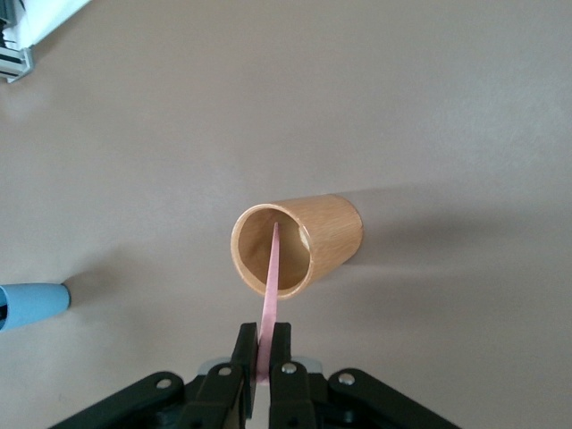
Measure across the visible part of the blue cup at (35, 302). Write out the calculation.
Real span ≈ 6.9 cm
Endpoints: (35, 283), (35, 322)
Apparent span = 322 − 283 = 39 px
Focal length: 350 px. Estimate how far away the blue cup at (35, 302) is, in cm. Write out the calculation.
Distance = focal length × real span ÷ apparent span = 350 × 6.9 ÷ 39 = 61.9 cm
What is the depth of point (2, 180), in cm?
74.3
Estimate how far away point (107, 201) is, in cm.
57.9
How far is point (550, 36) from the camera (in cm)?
28.2
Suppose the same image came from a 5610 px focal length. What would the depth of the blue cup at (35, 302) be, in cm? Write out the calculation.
Distance = focal length × real span ÷ apparent span = 5610 × 6.9 ÷ 39 = 992.5 cm
